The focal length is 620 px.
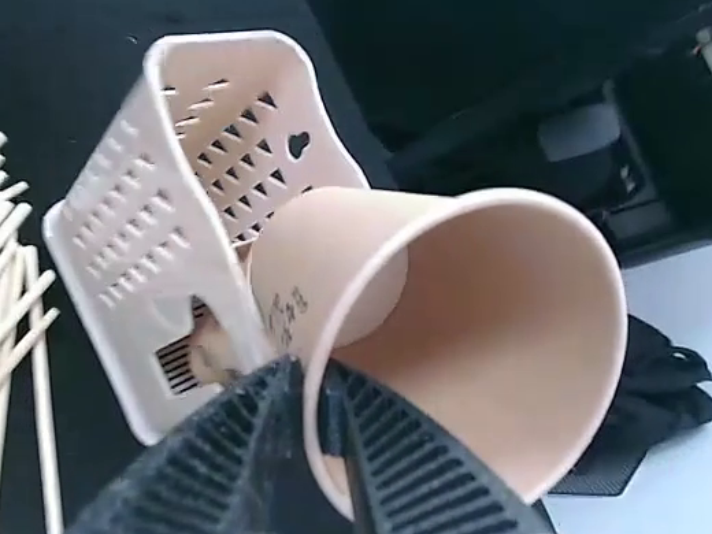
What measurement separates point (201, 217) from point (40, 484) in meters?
0.173

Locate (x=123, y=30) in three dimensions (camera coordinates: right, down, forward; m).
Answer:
(-0.142, -0.145, 0.384)

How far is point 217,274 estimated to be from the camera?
214 mm

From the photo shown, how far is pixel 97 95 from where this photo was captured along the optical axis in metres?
0.362

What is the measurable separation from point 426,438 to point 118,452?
0.261 m

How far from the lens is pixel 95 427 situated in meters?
0.315

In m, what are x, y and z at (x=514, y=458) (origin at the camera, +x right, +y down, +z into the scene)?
(0.042, 0.051, 0.166)

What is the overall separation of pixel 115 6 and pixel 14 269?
0.585ft

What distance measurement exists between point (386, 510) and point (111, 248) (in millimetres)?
223

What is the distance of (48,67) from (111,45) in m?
0.043

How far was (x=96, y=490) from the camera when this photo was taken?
309mm

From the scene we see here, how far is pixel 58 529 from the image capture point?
0.956ft

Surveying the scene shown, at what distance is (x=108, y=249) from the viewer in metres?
0.279

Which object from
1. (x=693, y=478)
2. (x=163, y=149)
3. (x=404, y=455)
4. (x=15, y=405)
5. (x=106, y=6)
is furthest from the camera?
(x=693, y=478)

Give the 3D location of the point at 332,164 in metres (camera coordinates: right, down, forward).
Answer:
(-0.010, -0.045, 0.272)

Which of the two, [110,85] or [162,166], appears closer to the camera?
[162,166]

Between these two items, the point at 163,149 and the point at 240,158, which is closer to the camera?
the point at 163,149

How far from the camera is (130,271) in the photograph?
0.270 m

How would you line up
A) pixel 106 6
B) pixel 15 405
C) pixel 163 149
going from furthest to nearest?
pixel 106 6 > pixel 15 405 > pixel 163 149

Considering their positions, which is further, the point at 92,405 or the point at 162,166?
the point at 92,405

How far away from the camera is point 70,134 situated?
346 mm

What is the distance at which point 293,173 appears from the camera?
11.33 inches

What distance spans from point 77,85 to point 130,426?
0.193 meters
